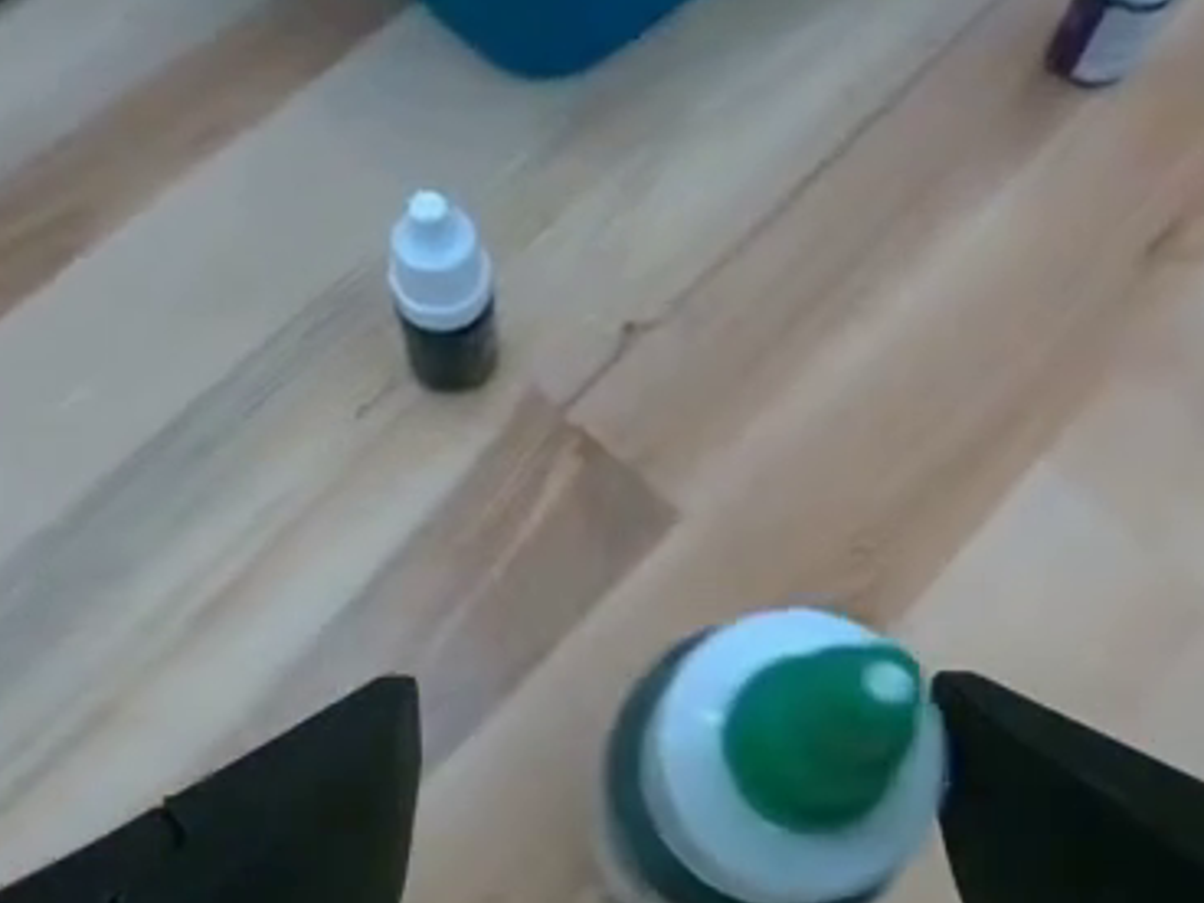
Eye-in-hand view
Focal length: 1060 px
Prompt: Set the gripper width for the small bottle at (436, 256): how wide is it?
A) 84 mm
B) 29 mm
C) 50 mm
D) 17 mm
Response: D

Prompt: please estimate depth for the small bottle at (436, 256)
A) 306 mm
B) 523 mm
C) 179 mm
Response: C

